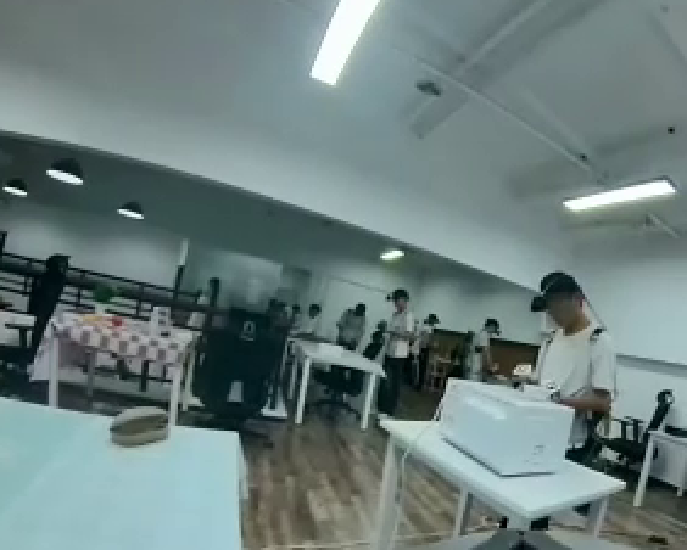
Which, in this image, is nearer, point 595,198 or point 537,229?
point 595,198

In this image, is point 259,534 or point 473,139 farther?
point 473,139

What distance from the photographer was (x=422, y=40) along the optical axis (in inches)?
117.52

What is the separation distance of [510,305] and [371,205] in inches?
104.25

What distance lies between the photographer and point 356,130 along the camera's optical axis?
13.356 ft

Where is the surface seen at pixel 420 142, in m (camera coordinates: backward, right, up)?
(-4.226, 0.783, 1.529)

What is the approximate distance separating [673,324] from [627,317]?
2.073ft

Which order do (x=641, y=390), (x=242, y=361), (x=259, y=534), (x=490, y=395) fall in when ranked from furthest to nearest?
(x=641, y=390) > (x=242, y=361) > (x=259, y=534) > (x=490, y=395)

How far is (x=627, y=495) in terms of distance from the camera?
7.391 ft

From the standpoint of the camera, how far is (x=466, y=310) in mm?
5276

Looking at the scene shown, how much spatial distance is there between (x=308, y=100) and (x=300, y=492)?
355.2 cm

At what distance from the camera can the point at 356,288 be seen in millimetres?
5368

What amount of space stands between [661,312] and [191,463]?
435.4cm

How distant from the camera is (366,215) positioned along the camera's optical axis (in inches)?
160.06

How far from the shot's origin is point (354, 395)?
4583mm

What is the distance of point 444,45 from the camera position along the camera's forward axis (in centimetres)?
293.3

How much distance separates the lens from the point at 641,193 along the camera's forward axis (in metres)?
2.421

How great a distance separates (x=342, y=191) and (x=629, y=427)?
405.6cm

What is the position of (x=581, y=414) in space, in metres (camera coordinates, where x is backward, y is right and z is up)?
(-1.300, 1.007, -0.609)

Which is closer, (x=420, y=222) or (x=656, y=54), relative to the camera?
(x=656, y=54)

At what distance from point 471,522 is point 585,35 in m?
3.473

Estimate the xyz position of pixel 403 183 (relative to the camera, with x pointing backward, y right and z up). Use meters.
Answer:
(-4.168, 0.610, 1.016)

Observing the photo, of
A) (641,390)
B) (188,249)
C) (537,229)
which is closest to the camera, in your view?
(641,390)
